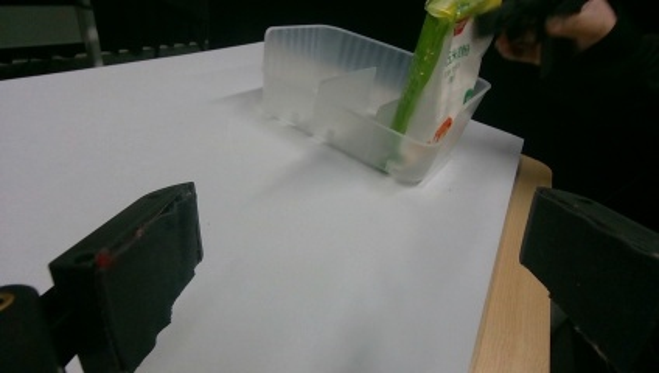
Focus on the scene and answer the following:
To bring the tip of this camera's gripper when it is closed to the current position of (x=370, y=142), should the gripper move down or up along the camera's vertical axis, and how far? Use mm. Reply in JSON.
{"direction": "up", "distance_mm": 52}

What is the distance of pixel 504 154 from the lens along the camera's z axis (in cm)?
45.2

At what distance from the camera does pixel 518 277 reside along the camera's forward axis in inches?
11.32

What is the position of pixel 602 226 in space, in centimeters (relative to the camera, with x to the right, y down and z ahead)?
(5.0, 0.7, 6.2)

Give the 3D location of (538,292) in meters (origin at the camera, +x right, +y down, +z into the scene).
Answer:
(0.173, 0.088, 0.278)

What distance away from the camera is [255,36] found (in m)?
1.386

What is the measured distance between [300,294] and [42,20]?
5.852 ft

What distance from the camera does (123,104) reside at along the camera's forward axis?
0.360m

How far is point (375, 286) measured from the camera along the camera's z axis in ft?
0.754

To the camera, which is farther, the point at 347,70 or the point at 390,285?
the point at 347,70

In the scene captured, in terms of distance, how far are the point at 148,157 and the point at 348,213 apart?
18.2 centimetres

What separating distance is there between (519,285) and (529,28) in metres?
0.261

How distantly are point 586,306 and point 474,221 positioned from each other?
26.3 centimetres

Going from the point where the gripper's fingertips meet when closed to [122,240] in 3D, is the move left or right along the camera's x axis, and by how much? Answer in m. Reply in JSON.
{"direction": "left", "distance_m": 0.047}

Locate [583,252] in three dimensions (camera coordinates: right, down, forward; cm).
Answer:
(4.9, 1.3, 6.4)

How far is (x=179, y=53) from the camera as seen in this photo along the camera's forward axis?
7.640ft

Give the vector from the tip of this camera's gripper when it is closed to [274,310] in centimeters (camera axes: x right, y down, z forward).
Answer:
(-4.3, 6.6, 8.7)

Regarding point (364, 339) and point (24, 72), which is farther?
point (24, 72)

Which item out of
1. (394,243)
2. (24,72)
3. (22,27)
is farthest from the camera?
(24,72)

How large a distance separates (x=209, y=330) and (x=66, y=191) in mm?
158

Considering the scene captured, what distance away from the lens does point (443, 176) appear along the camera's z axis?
37.1 cm

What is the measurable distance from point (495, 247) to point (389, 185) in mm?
109

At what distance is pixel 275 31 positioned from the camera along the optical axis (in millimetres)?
385

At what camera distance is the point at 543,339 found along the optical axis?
0.240 metres

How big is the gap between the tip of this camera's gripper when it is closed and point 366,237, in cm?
15.9

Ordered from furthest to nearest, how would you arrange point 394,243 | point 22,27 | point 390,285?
point 22,27 → point 394,243 → point 390,285

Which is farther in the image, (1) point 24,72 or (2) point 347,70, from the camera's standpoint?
(1) point 24,72
